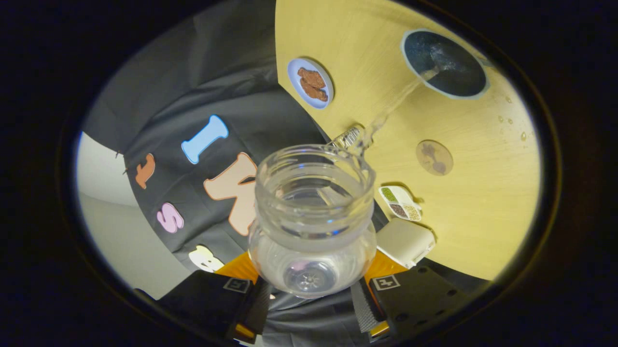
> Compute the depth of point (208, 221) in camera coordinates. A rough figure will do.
About 674 millimeters.
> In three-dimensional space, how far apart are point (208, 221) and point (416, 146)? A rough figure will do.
About 925 millimeters.
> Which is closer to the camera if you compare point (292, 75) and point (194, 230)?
Point (292, 75).
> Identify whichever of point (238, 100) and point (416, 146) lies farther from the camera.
Point (238, 100).
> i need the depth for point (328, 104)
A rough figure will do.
About 400 millimeters.
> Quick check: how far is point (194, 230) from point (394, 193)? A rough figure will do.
About 990 millimeters.
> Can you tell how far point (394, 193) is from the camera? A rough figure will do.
About 446 millimeters.
